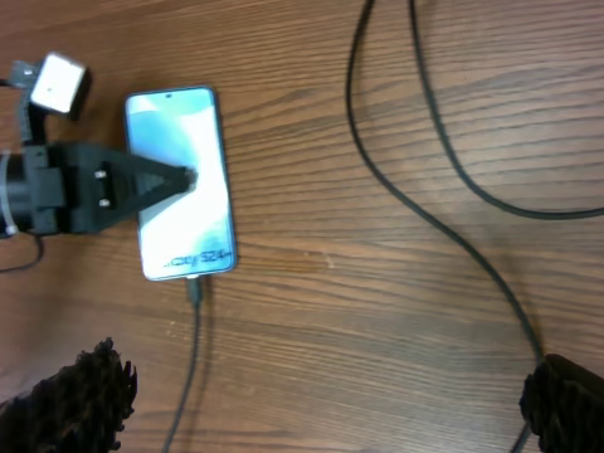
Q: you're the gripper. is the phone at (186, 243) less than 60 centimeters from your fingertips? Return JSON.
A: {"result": true}
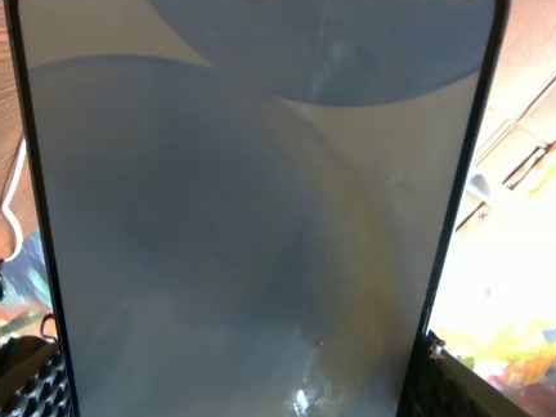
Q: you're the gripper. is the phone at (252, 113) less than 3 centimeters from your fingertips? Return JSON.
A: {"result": false}
